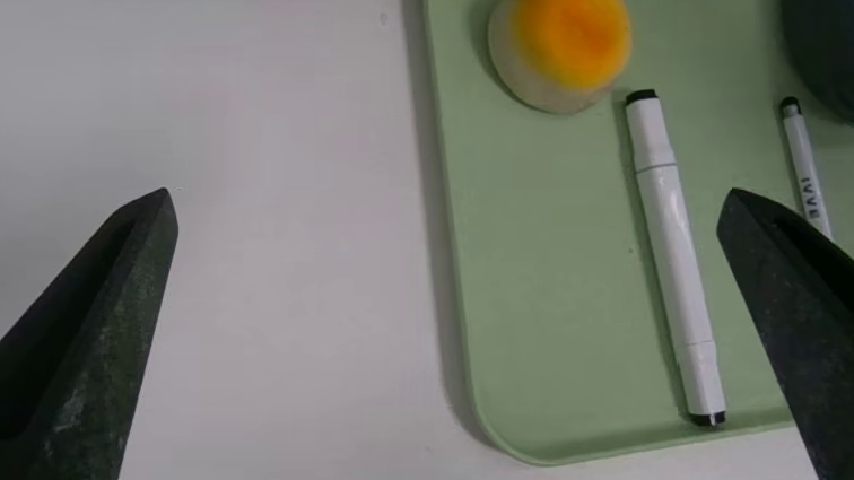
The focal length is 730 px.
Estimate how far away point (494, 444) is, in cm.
29.9
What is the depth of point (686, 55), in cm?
35.8
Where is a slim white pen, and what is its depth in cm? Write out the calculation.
Position in the image: (656, 174)
Edges: (639, 92), (711, 426)
Size in the image = √((711 - 639)² + (426 - 92)²) = 342 px
Physical size ≈ 15.4 cm
Distance = focal length × physical size / size in the image = 730 × 15.4 / 342 = 32.9 cm
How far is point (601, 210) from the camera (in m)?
0.335
